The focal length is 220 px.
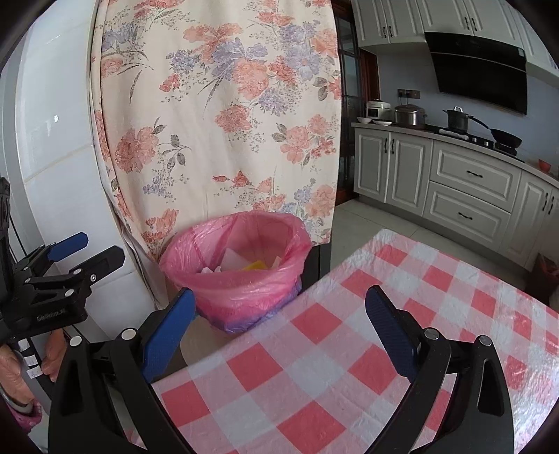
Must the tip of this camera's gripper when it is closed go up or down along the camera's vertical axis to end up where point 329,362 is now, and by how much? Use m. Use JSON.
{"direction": "down", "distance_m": 0.132}

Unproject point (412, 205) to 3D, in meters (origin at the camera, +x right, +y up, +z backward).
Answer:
(1.094, 0.213, -1.543)

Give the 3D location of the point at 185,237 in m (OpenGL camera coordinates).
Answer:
(-0.187, -0.013, -0.395)

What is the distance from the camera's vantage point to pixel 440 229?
1380 mm

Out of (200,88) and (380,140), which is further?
(380,140)

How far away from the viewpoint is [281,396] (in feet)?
0.655

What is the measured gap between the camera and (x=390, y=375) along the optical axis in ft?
0.653

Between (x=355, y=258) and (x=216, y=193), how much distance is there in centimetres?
35.5

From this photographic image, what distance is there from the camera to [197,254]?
432mm

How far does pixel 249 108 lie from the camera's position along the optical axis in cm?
44.6

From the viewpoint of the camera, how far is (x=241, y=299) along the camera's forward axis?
26.8 cm

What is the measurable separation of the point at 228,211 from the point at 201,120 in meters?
0.239

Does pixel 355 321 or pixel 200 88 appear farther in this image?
pixel 200 88

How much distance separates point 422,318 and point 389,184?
168.0 centimetres

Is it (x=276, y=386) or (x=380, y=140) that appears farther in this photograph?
(x=380, y=140)

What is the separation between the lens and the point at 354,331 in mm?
270

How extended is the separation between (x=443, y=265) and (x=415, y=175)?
1404 millimetres

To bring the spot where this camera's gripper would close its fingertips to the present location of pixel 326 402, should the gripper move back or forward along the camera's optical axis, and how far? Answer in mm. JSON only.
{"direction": "forward", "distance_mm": 58}

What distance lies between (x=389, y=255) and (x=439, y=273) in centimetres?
11.6

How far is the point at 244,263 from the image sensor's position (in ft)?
1.525

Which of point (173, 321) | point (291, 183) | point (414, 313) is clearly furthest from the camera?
point (291, 183)

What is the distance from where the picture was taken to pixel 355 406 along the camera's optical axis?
0.174m

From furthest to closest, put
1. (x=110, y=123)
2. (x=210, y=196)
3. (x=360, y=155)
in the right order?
(x=360, y=155), (x=210, y=196), (x=110, y=123)

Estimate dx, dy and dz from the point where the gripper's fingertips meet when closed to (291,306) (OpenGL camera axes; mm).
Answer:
(15, -83, -198)

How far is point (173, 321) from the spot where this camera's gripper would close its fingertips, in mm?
68

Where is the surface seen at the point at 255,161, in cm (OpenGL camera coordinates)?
(-6.2, 17.2, -51.3)

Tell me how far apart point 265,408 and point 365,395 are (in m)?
0.119
